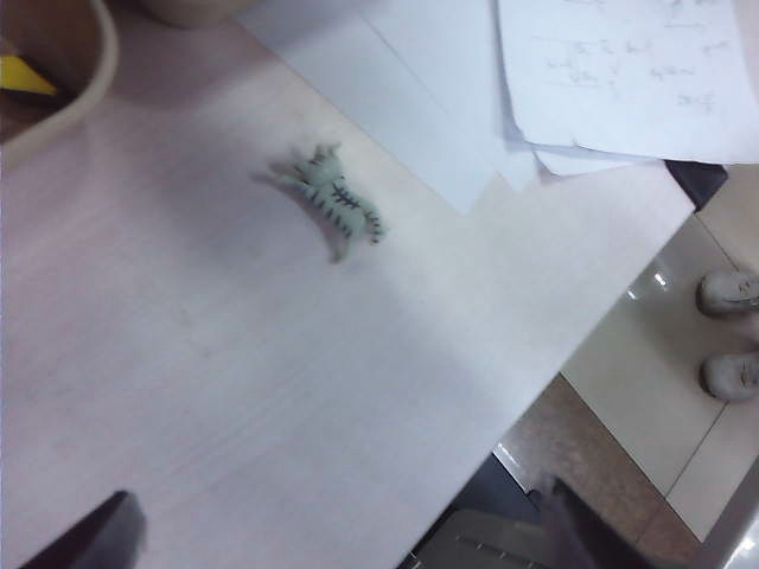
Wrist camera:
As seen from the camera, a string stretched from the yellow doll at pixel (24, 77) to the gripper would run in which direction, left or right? right
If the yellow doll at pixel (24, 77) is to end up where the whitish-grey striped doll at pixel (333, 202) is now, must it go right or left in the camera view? right
